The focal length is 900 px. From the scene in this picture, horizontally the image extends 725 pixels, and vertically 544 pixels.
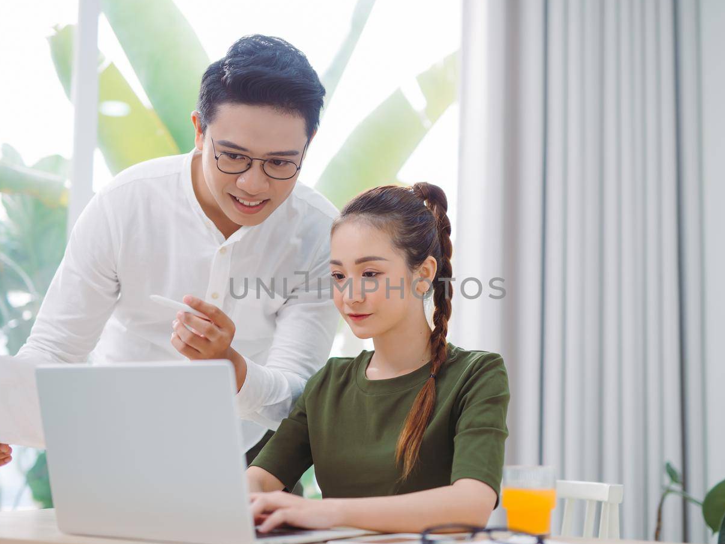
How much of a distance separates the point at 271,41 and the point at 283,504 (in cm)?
97

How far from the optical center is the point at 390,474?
1.42m

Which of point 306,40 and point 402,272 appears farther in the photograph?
point 306,40

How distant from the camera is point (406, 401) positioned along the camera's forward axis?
147cm

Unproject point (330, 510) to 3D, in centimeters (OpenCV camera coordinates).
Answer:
(-4, 28, 106)

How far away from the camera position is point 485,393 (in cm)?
137

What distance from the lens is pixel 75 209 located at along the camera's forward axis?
2.71 m

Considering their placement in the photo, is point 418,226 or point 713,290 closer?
point 418,226

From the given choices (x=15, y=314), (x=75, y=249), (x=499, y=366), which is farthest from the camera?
(x=15, y=314)

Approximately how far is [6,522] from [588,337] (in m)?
2.15

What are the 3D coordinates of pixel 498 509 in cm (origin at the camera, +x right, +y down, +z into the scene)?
(45, 78, 297)

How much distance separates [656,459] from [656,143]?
1064 mm

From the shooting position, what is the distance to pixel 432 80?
10.3 ft

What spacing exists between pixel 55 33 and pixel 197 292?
4.55ft

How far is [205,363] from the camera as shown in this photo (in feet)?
2.95

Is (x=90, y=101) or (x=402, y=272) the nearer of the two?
(x=402, y=272)

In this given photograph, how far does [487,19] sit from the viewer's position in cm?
303

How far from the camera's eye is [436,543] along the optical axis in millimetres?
936

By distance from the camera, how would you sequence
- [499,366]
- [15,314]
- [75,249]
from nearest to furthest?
[499,366] → [75,249] → [15,314]

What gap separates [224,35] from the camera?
2.97 m

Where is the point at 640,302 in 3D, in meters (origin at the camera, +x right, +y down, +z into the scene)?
(0.94, 0.10, 3.04)

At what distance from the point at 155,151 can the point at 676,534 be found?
2.07 m

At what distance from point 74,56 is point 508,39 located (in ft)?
4.72
